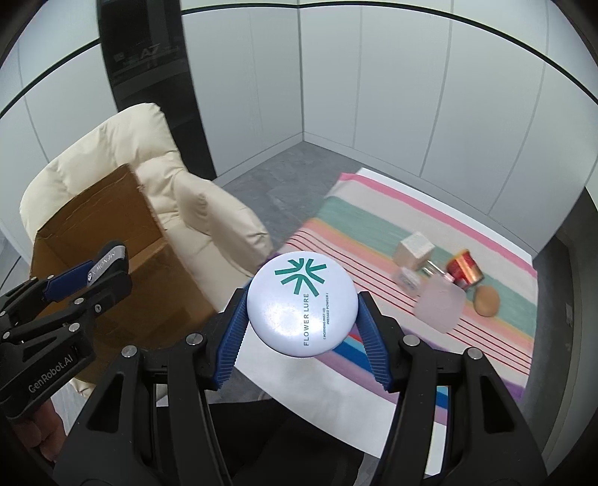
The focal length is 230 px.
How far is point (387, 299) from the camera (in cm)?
34.6
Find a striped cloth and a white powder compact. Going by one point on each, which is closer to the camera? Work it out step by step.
Striped cloth: pixel (360, 225), depth: about 45.3 cm
White powder compact: pixel (302, 297), depth: about 10.9 cm
Comparison: 10.9 < 45.3
Closer to the camera: white powder compact
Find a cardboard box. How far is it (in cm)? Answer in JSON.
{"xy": [167, 306], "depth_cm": 24.9}
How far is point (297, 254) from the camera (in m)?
0.123
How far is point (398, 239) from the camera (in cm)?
42.6
